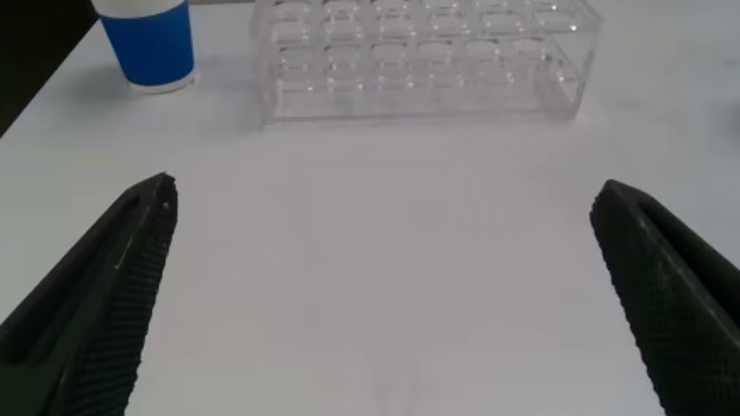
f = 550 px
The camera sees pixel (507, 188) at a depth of 354 mm.
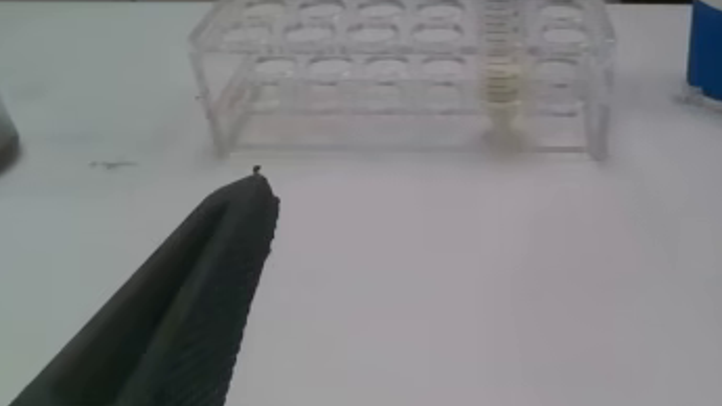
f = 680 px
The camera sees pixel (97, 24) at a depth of 629 mm.
